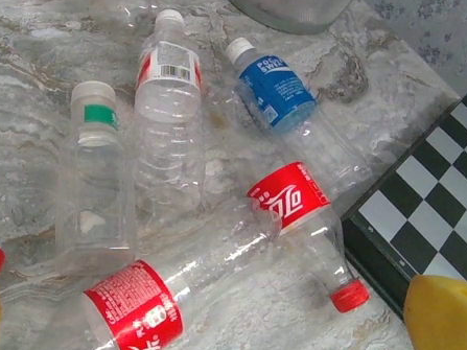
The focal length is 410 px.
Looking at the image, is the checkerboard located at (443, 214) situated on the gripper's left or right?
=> The checkerboard located at (443, 214)? right.
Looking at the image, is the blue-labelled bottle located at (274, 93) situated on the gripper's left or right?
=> The blue-labelled bottle located at (274, 93)? right.
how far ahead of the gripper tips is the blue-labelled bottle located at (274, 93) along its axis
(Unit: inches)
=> I'd say 13.1in.
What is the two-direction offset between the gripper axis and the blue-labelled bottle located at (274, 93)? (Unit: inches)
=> Move the gripper 3.0in to the right and 2.3in down.
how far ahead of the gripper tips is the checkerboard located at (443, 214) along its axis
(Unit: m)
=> The checkerboard located at (443, 214): 0.283m.
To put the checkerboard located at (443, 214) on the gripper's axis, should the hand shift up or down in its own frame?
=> In the gripper frame, the vertical direction toward the checkerboard located at (443, 214) is down.
